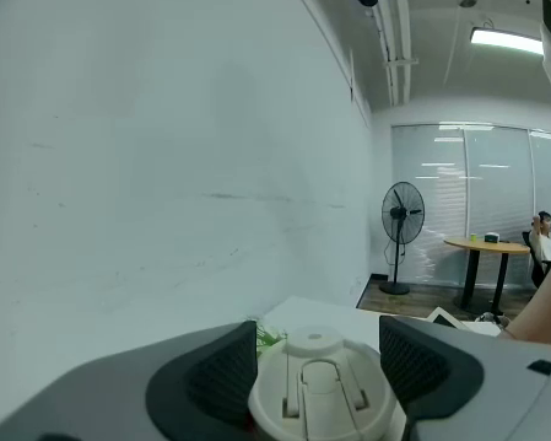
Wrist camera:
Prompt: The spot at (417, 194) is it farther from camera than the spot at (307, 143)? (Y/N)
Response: Y

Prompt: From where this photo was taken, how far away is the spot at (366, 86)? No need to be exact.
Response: 202 centimeters

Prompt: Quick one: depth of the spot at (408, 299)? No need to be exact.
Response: 173 centimeters

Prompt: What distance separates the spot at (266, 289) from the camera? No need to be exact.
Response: 53 centimeters

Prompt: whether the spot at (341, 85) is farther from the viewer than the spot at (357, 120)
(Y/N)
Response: N

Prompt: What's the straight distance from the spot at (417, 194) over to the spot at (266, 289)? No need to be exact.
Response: 229 centimeters

